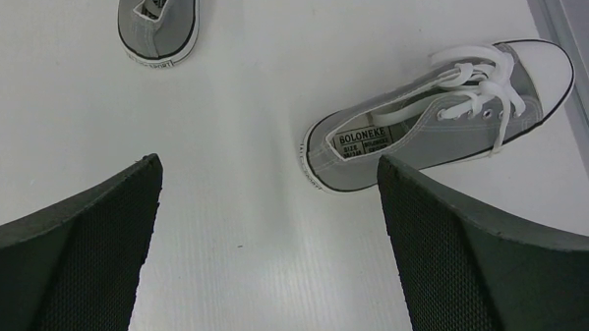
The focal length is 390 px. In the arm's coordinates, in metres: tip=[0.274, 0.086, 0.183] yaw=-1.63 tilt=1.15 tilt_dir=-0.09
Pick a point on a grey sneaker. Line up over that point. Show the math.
Grey sneaker: at (487, 94)
Where the gripper would land: (254, 195)
Offset right in the image ≈ 0.166 m
Offset up in the image ≈ 0.065 m
Image right, in the arm's axes = (cos(yaw), sin(yaw)) = (cos(-1.63), sin(-1.63)) = (-0.059, -0.998)
Image up, in the arm's axes = (-sin(yaw), cos(yaw)) = (0.998, -0.059)
Move = offset right × image right + offset up × image up = 0.166 × (-0.059, -0.998) + 0.065 × (0.998, -0.059) = (0.055, -0.170) m
Goal = tip + move = (0.274, 0.086) + (0.055, -0.170) = (0.329, -0.084) m
Length of the move = √(0.055² + (-0.170)²) = 0.179 m
Lined up before moving (within 0.02 m)? 0.179 ≥ 0.02, so no
